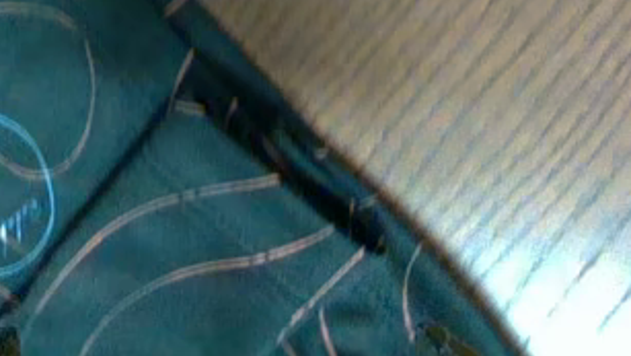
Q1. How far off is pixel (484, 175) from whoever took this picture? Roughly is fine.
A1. Around 16 centimeters.

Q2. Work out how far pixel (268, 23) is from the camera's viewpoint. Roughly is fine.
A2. Around 15 centimeters.

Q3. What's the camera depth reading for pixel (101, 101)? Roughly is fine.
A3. Around 16 centimeters.

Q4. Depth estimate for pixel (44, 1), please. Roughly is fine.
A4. Around 16 centimeters.

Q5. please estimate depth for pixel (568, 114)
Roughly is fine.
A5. Around 16 centimeters.

